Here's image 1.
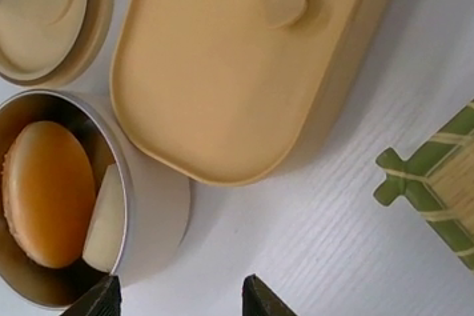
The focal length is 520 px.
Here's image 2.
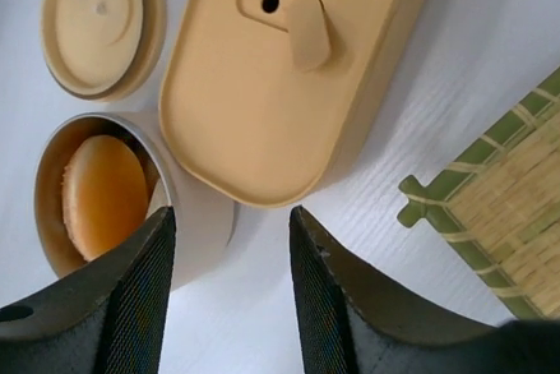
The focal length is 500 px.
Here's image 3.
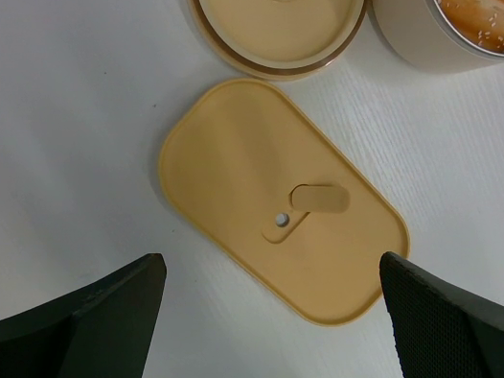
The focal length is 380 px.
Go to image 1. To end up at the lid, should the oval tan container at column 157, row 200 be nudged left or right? Left
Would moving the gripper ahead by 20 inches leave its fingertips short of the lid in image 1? No
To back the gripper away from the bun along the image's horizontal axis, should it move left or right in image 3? Left
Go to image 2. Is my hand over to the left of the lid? No
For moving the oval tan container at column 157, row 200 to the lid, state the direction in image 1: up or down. Up
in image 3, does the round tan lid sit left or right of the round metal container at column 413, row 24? Left
